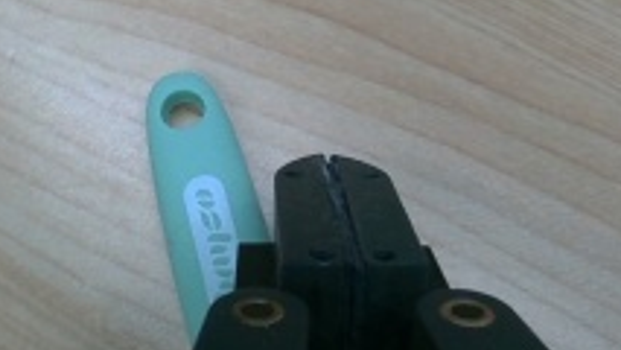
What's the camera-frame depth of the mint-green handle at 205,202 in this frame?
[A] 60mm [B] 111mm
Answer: B
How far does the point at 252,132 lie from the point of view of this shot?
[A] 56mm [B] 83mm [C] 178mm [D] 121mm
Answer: D
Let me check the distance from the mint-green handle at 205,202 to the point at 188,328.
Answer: 22mm.
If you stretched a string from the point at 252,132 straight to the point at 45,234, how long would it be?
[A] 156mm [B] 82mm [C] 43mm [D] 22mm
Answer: C
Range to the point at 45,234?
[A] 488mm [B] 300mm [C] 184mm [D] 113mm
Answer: D
